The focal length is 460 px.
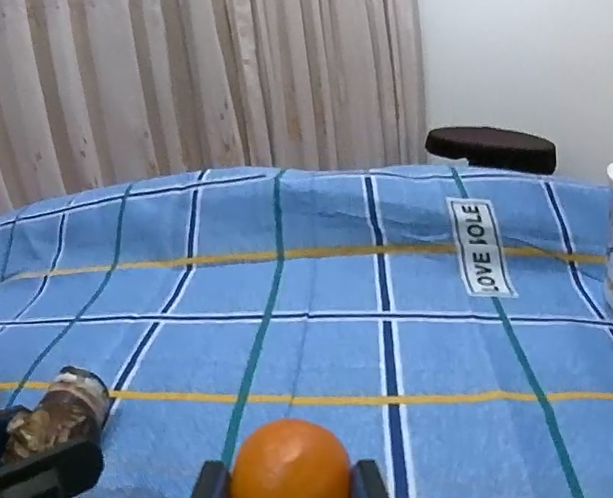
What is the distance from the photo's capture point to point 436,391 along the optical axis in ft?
0.69

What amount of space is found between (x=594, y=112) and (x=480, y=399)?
95.59 inches

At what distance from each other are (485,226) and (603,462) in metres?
0.21

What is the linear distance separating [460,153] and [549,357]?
1.85 metres

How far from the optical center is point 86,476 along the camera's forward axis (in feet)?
0.40

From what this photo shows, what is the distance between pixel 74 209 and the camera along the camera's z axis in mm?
433

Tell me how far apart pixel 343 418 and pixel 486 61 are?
2.51m

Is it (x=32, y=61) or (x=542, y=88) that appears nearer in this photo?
(x=32, y=61)

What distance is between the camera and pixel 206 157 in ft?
4.84

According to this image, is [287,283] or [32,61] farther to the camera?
[32,61]

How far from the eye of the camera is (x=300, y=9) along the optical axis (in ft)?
5.45

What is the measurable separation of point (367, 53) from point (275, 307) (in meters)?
2.00

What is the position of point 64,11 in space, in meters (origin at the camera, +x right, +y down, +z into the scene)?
(-0.632, -0.706, 1.005)

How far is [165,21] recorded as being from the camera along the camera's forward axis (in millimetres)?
1255

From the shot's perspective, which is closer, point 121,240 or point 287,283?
point 287,283

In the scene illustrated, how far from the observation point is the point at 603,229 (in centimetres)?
32.4

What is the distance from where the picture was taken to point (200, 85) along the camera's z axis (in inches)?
54.54

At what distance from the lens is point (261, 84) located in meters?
1.57

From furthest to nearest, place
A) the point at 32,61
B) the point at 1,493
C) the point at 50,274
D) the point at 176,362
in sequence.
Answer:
the point at 32,61, the point at 50,274, the point at 176,362, the point at 1,493

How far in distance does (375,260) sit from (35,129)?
103.3 cm

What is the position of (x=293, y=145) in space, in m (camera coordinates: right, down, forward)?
(-0.048, -0.416, 1.778)

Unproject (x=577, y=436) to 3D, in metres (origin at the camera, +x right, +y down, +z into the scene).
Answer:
(0.128, 0.079, 0.170)

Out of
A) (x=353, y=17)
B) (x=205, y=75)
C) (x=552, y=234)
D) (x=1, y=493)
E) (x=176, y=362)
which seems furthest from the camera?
(x=353, y=17)
